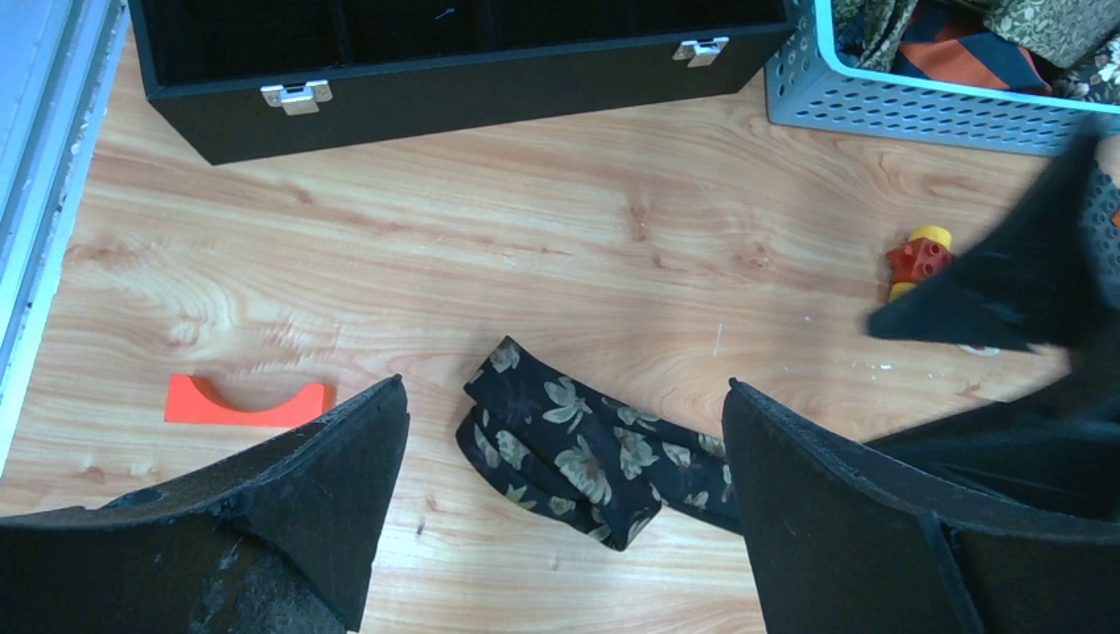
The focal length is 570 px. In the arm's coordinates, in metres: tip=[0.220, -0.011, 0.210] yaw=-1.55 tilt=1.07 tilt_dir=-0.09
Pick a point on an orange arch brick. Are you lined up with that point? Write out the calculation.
Orange arch brick: at (196, 403)
Going straight down, the gripper lands at: (503, 403)
Error right in the image ≈ -0.157 m
Error up in the image ≈ -0.002 m
Image right, in the arm's axes = (cos(yaw), sin(yaw)) = (cos(-1.55), sin(-1.55)) = (0.021, -1.000)
Image up, in the arm's axes = (-sin(yaw), cos(yaw)) = (1.000, 0.021)
Move = error right × image right + error up × image up = -0.157 × (0.021, -1.000) + (-0.002) × (1.000, 0.021) = (-0.005, 0.157) m
Target = tip + move = (0.220, -0.011) + (-0.005, 0.157) = (0.215, 0.146) m
Length of the move = √((-0.005)² + 0.157²) = 0.157 m
Lined up (within 0.02 m)? 0.157 ≥ 0.02, so no
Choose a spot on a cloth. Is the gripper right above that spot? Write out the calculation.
Cloth: at (581, 456)
Going straight down, the gripper lands at: (503, 403)
Error right in the image ≈ 0.042 m
Error up in the image ≈ -0.028 m
Image right, in the arm's axes = (cos(yaw), sin(yaw)) = (cos(-1.55), sin(-1.55)) = (0.021, -1.000)
Image up, in the arm's axes = (-sin(yaw), cos(yaw)) = (1.000, 0.021)
Move = error right × image right + error up × image up = 0.042 × (0.021, -1.000) + (-0.028) × (1.000, 0.021) = (-0.027, -0.043) m
Target = tip + move = (0.220, -0.011) + (-0.027, -0.043) = (0.193, -0.054) m
Length of the move = √((-0.027)² + (-0.043)²) = 0.051 m
Lined up (within 0.02 m)? 0.051 ≥ 0.02, so no
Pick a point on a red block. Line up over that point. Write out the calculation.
Red block: at (919, 258)
Going straight down, the gripper lands at: (503, 403)
Error right in the image ≈ 0.287 m
Error up in the image ≈ 0.103 m
Image right, in the arm's axes = (cos(yaw), sin(yaw)) = (cos(-1.55), sin(-1.55)) = (0.021, -1.000)
Image up, in the arm's axes = (-sin(yaw), cos(yaw)) = (1.000, 0.021)
Move = error right × image right + error up × image up = 0.287 × (0.021, -1.000) + 0.103 × (1.000, 0.021) = (0.109, -0.285) m
Target = tip + move = (0.220, -0.011) + (0.109, -0.285) = (0.329, -0.296) m
Length of the move = √(0.109² + (-0.285)²) = 0.305 m
Lined up to begin with (within 0.02 m)? 0.305 ≥ 0.02, so no
